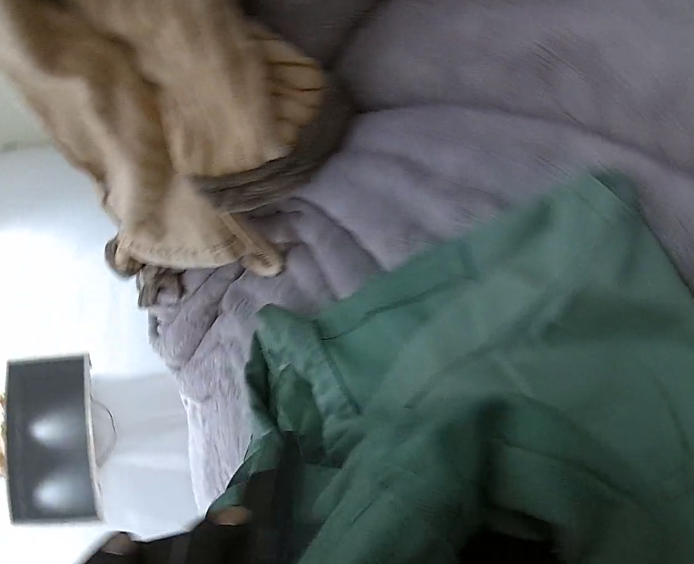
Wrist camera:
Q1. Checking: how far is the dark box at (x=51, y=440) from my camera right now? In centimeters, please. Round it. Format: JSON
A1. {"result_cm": 104}

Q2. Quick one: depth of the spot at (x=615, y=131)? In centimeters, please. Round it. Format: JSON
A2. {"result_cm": 10}

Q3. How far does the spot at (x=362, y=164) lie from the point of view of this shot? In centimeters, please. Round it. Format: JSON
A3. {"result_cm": 23}

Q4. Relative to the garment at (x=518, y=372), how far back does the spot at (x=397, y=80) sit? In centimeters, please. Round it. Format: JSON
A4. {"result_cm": 7}

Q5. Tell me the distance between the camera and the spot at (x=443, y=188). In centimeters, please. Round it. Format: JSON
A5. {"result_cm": 18}

